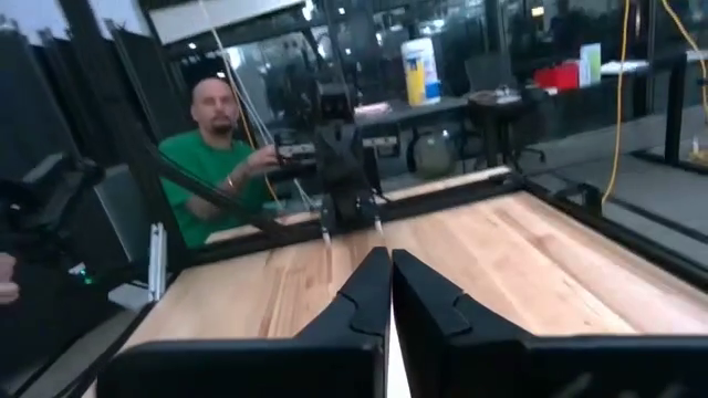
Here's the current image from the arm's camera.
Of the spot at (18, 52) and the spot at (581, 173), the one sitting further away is the spot at (581, 173).
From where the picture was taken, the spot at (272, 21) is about 3.29 m away.
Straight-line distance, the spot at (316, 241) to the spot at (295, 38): 3.10 m.
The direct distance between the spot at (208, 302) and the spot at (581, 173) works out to 3.26 m.
